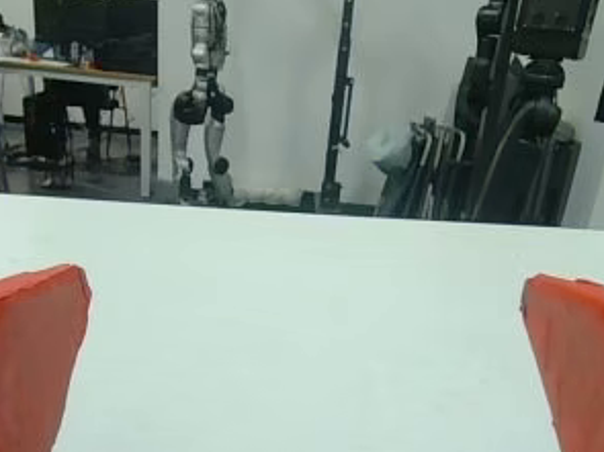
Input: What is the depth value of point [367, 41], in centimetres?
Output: Point [367, 41] sits about 325.8 cm away.
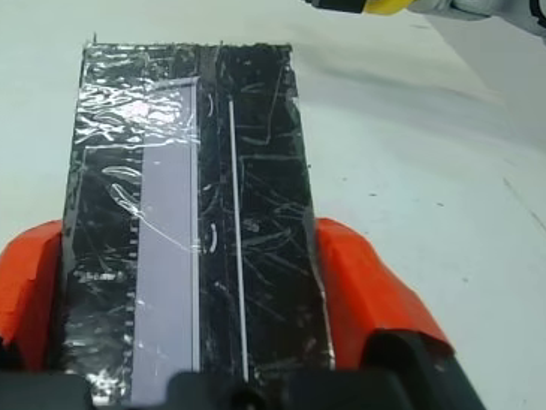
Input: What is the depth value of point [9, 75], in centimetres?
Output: Point [9, 75] sits about 21.1 cm away.
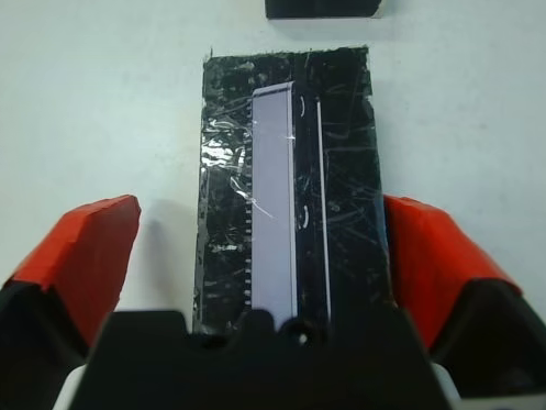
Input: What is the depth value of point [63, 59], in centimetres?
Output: Point [63, 59] sits about 15.5 cm away.
